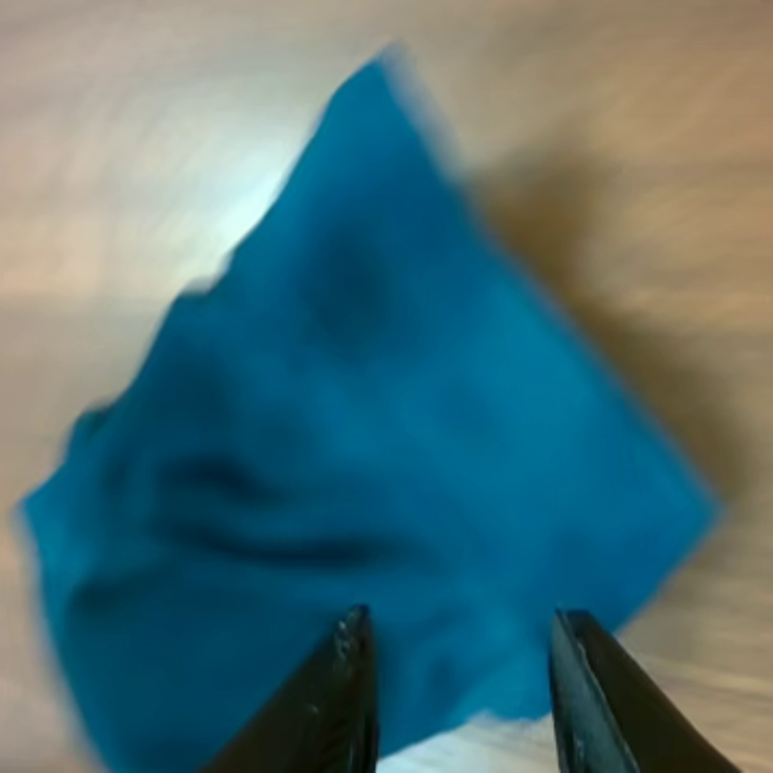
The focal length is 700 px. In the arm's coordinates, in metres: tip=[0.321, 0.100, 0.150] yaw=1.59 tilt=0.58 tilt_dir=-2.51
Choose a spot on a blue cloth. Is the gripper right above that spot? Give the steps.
Blue cloth: at (372, 443)
Going straight down, the gripper lands at: (634, 506)
Gap right in the image ≈ -0.096 m
Gap up in the image ≈ 0.019 m
Image right, in the arm's axes = (cos(yaw), sin(yaw)) = (cos(1.59), sin(1.59)) = (-0.019, 1.000)
Image up, in the arm's axes = (-sin(yaw), cos(yaw)) = (-1.000, -0.019)
Move = gap right × image right + gap up × image up = -0.096 × (-0.019, 1.000) + 0.019 × (-1.000, -0.019) = (-0.017, -0.096) m
New position = tip + move = (0.321, 0.100) + (-0.017, -0.096) = (0.304, 0.004) m
Distance to move = √((-0.017)² + (-0.096)²) = 0.097 m
Lined up (within 0.02 m)? 0.097 ≥ 0.02, so no
